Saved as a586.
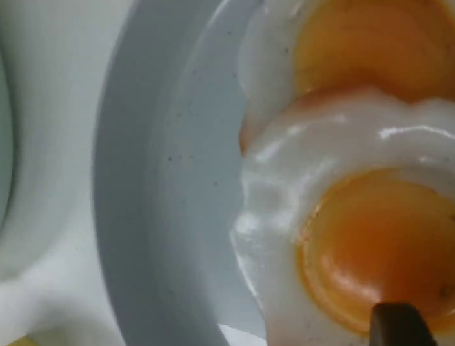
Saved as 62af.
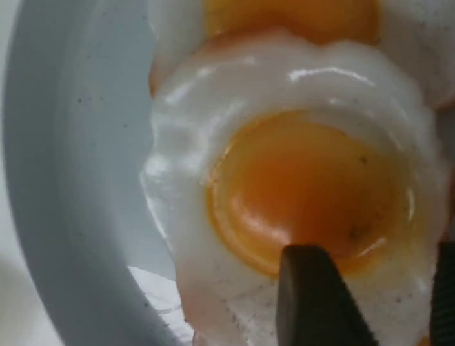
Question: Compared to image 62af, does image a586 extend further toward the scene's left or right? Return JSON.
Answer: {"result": "left"}

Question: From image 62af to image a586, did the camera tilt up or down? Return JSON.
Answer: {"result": "up"}

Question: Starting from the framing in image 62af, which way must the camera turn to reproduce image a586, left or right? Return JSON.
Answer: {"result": "left"}

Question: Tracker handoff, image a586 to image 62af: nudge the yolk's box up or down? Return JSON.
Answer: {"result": "up"}

